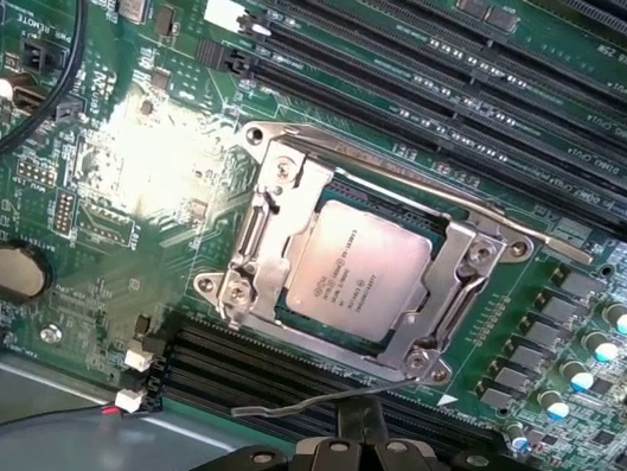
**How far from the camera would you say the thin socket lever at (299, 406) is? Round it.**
Depth: 18 cm.

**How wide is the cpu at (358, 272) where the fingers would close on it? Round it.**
Looks like 4 cm.

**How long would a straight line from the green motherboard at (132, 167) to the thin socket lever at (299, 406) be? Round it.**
I get 11 cm.

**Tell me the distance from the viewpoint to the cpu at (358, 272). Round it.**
About 15 cm.

